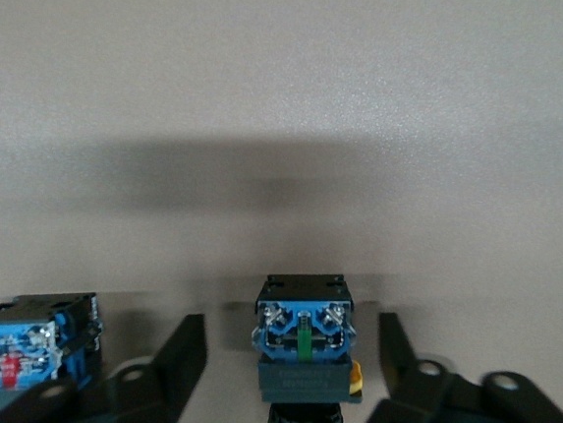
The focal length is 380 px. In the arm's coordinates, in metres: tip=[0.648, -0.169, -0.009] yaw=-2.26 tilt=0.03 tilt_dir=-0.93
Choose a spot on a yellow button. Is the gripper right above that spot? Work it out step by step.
Yellow button: at (356, 378)
Where the gripper would land: (291, 327)
Error right in the picture ≈ 0.025 m
Error up in the picture ≈ -0.008 m
Picture right, in the arm's axes = (cos(yaw), sin(yaw)) = (cos(-2.26), sin(-2.26)) = (-0.636, -0.772)
Picture up, in the arm's axes = (-sin(yaw), cos(yaw)) = (0.772, -0.636)
Move = error right × picture right + error up × picture up = 0.025 × (-0.636, -0.772) + (-0.008) × (0.772, -0.636) = (-0.022, -0.014) m
Target = tip + move = (0.648, -0.169) + (-0.022, -0.014) = (0.626, -0.183) m
Distance to move = √((-0.022)² + (-0.014)²) = 0.026 m
Lined up (within 0.02 m)? 0.026 ≥ 0.02, so no
